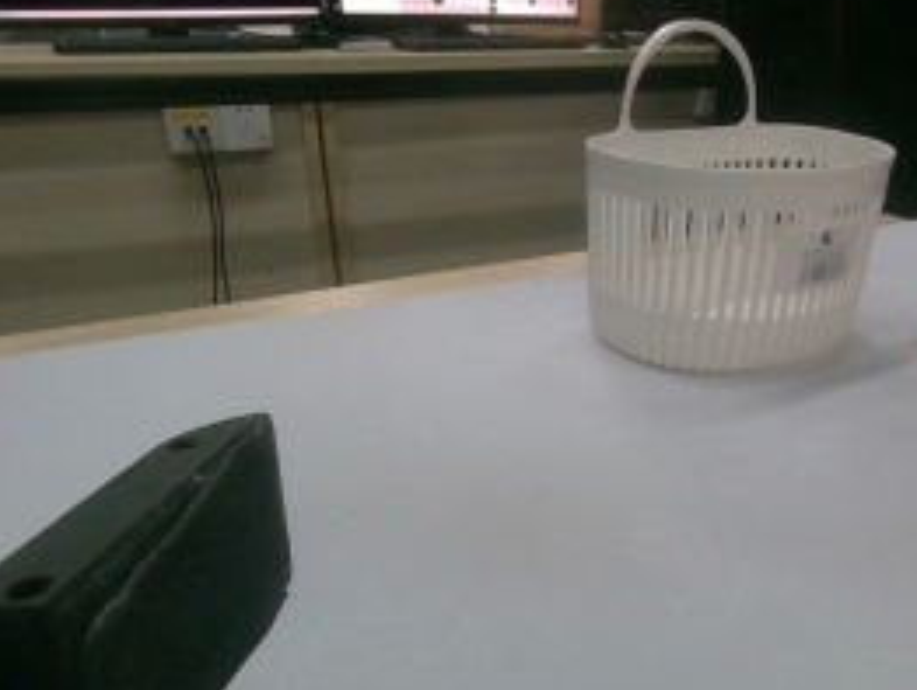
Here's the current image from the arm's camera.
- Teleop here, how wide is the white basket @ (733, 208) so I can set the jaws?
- 13.8 cm
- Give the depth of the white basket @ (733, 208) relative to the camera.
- 32.8 cm
